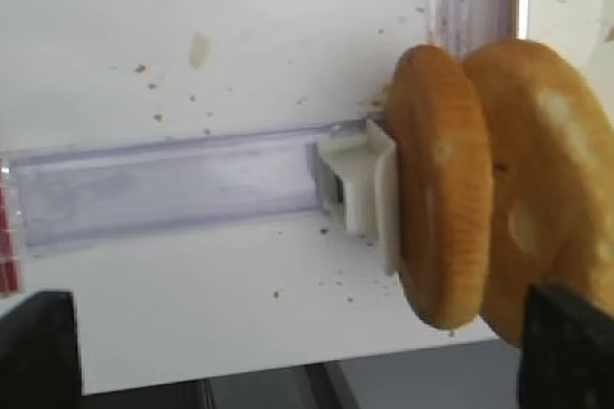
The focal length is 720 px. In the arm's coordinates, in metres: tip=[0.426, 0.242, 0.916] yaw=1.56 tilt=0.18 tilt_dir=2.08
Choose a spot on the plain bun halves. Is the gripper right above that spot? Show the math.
Plain bun halves: at (512, 208)
Going straight down, the gripper lands at: (231, 134)
Gap right in the picture ≈ 0.079 m
Gap up in the picture ≈ -0.011 m
Picture right, in the arm's axes = (cos(yaw), sin(yaw)) = (cos(1.56), sin(1.56)) = (0.011, 1.000)
Picture up, in the arm's axes = (-sin(yaw), cos(yaw)) = (-1.000, 0.011)
Move = gap right × picture right + gap up × picture up = 0.079 × (0.011, 1.000) + (-0.011) × (-1.000, 0.011) = (0.012, 0.079) m
New position = tip + move = (0.426, 0.242) + (0.012, 0.079) = (0.438, 0.321) m
Length of the move = √(0.012² + 0.079²) = 0.080 m
Lined up (within 0.02 m)? 0.080 ≥ 0.02, so no
